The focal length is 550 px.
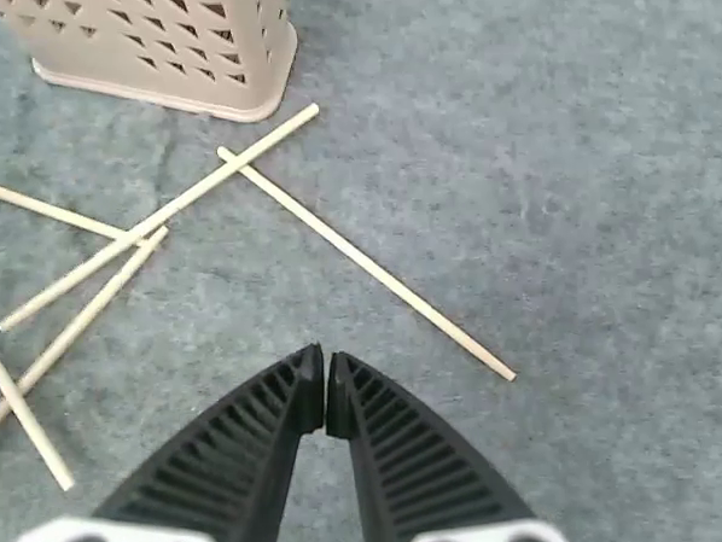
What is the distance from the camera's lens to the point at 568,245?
0.275 m

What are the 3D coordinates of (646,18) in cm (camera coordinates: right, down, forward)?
(15.9, -14.0, 30.9)

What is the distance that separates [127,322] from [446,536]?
0.757 ft

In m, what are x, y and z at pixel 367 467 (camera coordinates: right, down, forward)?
(0.001, 0.034, 0.094)

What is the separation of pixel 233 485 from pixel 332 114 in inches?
9.45

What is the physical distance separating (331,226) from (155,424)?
0.414ft

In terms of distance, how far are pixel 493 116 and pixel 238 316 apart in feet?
0.555

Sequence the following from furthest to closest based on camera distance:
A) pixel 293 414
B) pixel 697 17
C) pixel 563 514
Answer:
pixel 697 17, pixel 563 514, pixel 293 414

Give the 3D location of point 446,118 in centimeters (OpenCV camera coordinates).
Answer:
(4.5, -8.1, 29.4)

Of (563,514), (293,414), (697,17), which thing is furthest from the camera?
(697,17)

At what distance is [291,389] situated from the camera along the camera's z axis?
0.116m

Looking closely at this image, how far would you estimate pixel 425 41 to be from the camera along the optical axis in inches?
12.07

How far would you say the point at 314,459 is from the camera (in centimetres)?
24.9

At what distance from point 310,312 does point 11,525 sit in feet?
0.539

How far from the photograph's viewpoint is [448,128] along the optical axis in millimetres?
292

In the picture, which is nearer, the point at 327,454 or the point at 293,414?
the point at 293,414

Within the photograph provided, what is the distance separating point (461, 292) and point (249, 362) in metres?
0.108

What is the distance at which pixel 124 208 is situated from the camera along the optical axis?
0.283 m

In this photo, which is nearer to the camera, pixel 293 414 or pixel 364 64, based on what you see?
pixel 293 414

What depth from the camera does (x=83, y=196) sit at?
286 millimetres

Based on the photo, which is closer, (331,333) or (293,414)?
(293,414)

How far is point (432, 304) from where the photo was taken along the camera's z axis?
0.268 m

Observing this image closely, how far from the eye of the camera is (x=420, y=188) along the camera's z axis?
0.284 m
